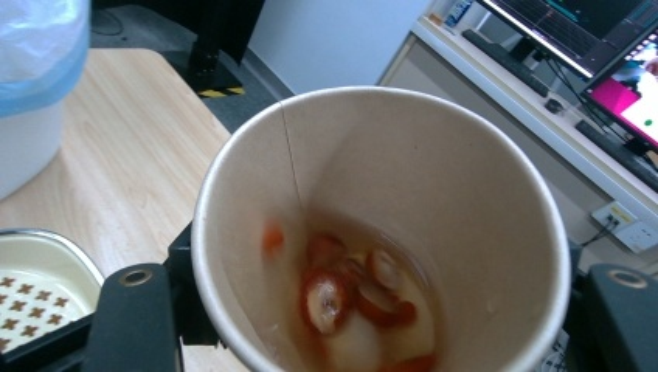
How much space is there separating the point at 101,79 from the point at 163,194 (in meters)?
0.23

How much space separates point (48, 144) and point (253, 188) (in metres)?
0.39

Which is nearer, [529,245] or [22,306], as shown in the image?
[529,245]

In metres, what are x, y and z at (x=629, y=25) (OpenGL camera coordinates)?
(1.127, 0.601, -1.257)

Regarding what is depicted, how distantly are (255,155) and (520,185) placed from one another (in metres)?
0.07

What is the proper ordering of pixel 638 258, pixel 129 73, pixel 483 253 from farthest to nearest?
pixel 638 258 → pixel 129 73 → pixel 483 253

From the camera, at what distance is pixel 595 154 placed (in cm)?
109.8

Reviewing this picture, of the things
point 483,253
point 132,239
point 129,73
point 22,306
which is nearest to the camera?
point 483,253

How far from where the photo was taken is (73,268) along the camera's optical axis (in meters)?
0.22

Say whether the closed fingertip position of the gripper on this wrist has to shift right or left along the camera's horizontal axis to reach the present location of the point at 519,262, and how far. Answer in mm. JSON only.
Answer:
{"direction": "right", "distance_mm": 36}

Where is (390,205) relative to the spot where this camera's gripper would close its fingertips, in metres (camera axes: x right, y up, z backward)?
(0.015, -0.001, -0.016)

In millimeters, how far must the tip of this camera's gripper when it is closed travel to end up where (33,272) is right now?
236

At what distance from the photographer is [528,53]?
5.049ft

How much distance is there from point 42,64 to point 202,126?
300mm

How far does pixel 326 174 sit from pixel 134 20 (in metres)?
1.92

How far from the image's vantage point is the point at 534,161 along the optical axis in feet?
3.87

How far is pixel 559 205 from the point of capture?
46.24 inches

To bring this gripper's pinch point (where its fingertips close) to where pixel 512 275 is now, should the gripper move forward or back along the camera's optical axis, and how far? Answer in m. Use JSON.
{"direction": "back", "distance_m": 0.033}

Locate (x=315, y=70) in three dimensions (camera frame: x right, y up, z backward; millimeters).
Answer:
(-59, 561, -1636)

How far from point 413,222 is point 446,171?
0.099 ft

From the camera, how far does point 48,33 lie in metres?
0.23

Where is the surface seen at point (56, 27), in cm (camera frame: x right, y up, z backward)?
(-19.5, 11.4, -24.0)

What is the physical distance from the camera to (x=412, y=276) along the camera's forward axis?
133 millimetres

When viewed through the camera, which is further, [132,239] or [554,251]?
[132,239]

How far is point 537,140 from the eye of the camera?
1155mm

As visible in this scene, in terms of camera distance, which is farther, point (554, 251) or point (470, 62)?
point (470, 62)

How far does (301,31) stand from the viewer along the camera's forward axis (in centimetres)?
160.4
